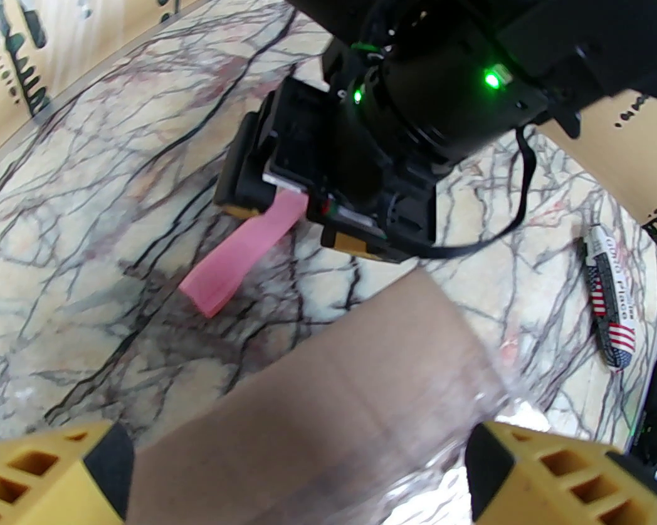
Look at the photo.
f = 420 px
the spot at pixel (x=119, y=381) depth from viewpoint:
26.7cm.
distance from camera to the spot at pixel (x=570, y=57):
8.4cm.
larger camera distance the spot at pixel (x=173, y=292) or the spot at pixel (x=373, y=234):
The spot at pixel (x=173, y=292).
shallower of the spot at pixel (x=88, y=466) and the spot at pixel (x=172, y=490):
The spot at pixel (x=88, y=466).
